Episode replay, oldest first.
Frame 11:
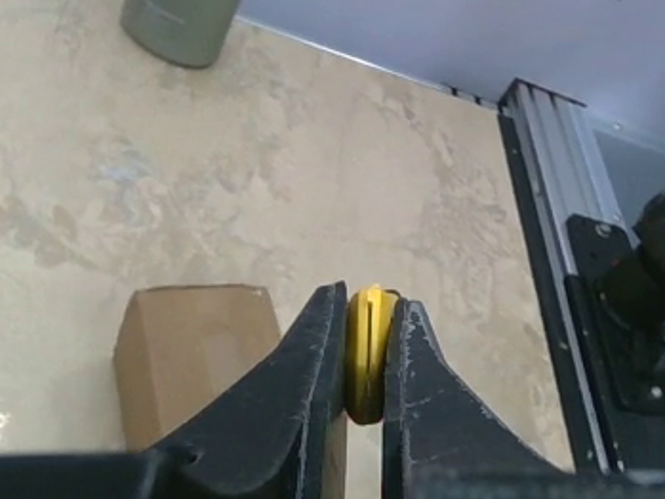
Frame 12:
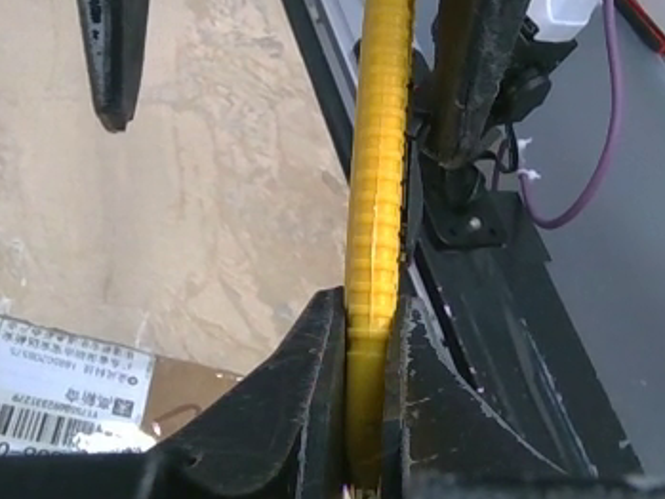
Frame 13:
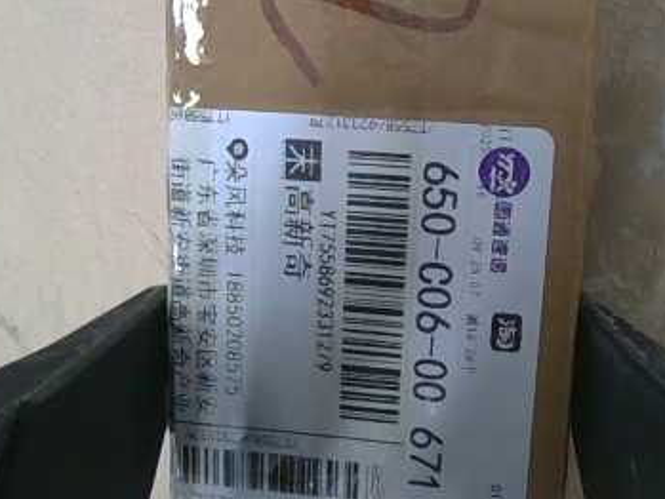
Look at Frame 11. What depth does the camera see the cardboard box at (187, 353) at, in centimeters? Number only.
38.7

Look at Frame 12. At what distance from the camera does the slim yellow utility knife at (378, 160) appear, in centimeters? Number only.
13.2

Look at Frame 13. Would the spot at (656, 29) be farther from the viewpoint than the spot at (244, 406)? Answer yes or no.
yes

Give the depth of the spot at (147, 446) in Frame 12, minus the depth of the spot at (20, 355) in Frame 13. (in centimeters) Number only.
-24.0

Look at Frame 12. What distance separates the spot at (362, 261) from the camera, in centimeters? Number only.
13.0

